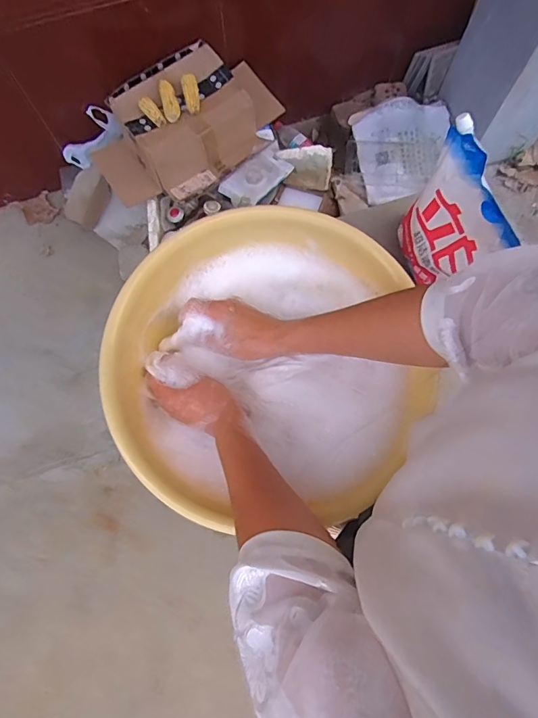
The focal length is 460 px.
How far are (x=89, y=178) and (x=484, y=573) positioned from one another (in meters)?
1.628

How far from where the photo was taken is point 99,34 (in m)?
1.266

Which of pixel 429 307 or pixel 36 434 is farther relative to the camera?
pixel 36 434

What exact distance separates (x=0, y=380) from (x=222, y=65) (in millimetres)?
1211

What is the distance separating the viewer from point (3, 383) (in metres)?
1.528

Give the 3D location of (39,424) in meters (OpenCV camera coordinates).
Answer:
(-0.755, 0.214, 1.497)

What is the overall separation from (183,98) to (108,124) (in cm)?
28.7

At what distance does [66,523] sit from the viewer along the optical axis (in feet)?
4.622

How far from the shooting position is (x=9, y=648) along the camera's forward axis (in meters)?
1.318

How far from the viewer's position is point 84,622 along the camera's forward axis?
133.9 centimetres

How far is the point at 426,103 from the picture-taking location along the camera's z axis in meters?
1.823

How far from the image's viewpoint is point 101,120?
141.1 centimetres

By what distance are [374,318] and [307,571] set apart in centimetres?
25.7

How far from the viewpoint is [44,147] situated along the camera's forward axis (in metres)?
1.570

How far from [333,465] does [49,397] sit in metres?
1.293

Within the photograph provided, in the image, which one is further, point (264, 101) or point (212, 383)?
point (264, 101)

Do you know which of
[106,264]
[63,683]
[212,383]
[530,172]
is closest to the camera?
[212,383]

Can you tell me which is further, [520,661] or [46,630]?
[46,630]

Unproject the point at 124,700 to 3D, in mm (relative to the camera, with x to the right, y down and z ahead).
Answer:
(-412, 970, 1295)

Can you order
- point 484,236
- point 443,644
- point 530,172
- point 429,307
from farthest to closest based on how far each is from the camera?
1. point 530,172
2. point 484,236
3. point 429,307
4. point 443,644

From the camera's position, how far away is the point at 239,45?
5.742 ft

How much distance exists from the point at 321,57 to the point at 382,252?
1.594 meters

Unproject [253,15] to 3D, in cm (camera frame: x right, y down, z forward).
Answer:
(-5.4, -122.1, 161.8)
